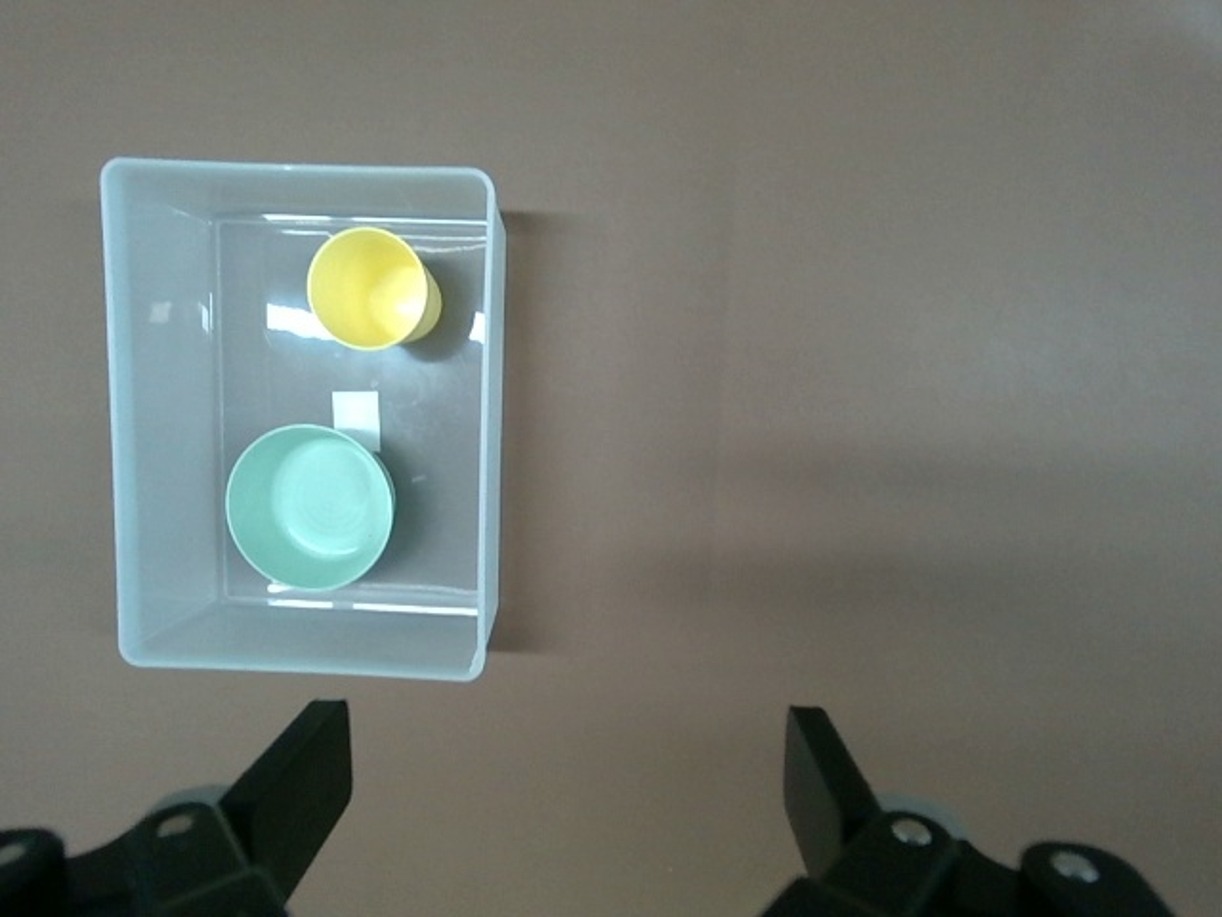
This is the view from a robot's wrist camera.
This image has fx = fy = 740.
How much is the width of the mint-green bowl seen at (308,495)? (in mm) about 117mm
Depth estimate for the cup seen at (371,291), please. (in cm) about 54.4cm
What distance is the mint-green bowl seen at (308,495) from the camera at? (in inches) about 22.3in
